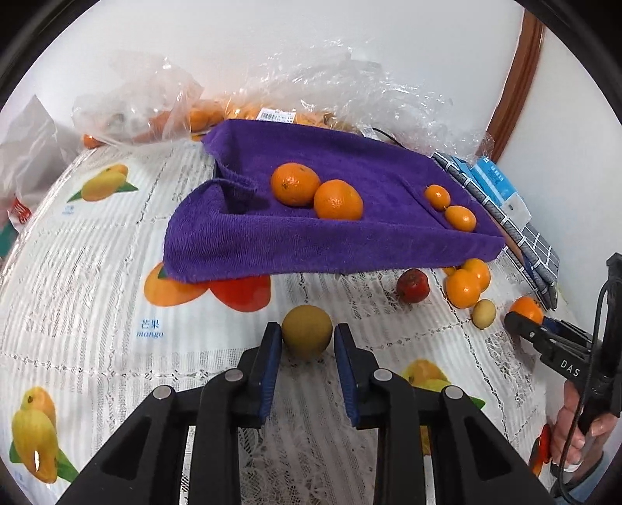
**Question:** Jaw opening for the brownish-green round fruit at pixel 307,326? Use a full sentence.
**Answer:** The width across the brownish-green round fruit at pixel 307,326 works out to 0.024 m.

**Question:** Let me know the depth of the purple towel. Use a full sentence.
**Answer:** The purple towel appears at a camera distance of 0.124 m.

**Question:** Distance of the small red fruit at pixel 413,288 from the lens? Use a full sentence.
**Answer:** Seen from the camera, the small red fruit at pixel 413,288 lies at a depth of 0.153 m.

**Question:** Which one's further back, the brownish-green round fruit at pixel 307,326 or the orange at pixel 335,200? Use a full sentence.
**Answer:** From the camera's viewpoint, the farther of the brownish-green round fruit at pixel 307,326 and the orange at pixel 335,200 is the orange.

